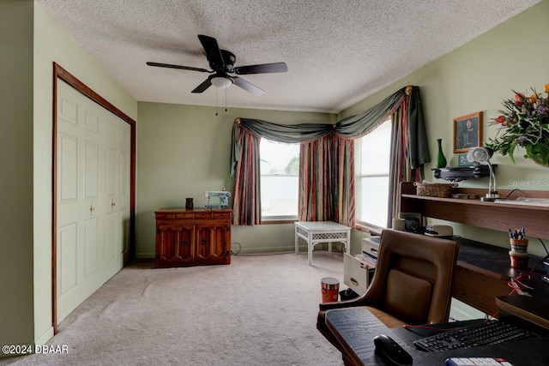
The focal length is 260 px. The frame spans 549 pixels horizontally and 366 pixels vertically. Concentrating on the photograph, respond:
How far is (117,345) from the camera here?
6.48ft

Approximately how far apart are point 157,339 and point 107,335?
41 cm

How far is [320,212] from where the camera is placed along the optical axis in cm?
460

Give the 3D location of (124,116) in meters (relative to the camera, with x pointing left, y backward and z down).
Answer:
(2.03, -3.58, -0.91)

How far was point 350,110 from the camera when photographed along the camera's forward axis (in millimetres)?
4320

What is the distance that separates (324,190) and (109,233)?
10.6 feet

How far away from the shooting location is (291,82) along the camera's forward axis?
10.9ft

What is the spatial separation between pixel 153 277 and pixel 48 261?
1.50 m

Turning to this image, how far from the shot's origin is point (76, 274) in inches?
99.3

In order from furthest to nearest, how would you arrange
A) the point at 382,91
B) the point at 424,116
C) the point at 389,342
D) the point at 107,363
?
the point at 382,91, the point at 424,116, the point at 107,363, the point at 389,342

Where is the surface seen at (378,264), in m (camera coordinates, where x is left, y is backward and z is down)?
(-0.63, -1.58, 0.49)

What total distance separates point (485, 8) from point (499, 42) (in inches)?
14.2

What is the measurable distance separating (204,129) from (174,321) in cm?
293

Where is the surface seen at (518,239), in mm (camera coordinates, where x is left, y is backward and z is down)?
(-1505, -1626, 349)

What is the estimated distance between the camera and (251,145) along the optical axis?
14.5ft

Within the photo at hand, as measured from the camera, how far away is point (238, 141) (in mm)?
4336

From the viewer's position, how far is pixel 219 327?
223 cm

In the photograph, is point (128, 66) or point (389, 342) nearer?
point (389, 342)

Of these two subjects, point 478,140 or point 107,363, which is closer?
point 107,363

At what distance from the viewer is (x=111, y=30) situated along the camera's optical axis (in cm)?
221

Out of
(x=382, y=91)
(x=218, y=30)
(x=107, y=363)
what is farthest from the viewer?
(x=382, y=91)

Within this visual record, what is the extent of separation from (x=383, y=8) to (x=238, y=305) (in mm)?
2811
